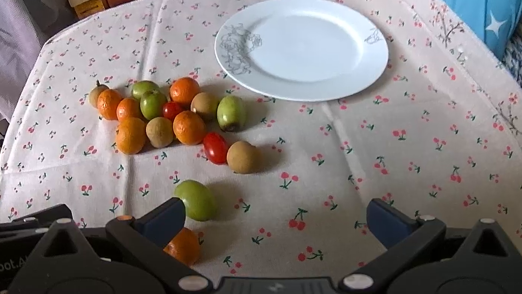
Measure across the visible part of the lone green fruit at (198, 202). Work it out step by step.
Actual span ≈ 3.5 cm
Edges: (185, 180), (209, 220)
Apparent span = √((209 − 185)² + (220 − 180)²) = 47 px
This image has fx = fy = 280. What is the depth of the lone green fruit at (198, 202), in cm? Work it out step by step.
Depth = focal length × actual span ÷ apparent span = 280 × 3.5 ÷ 47 = 20.9 cm
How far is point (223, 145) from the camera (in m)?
0.233
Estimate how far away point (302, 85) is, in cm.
27.9
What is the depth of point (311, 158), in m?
0.239
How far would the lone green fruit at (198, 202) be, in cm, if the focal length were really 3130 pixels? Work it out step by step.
Depth = focal length × actual span ÷ apparent span = 3130 × 3.5 ÷ 47 = 233.1 cm
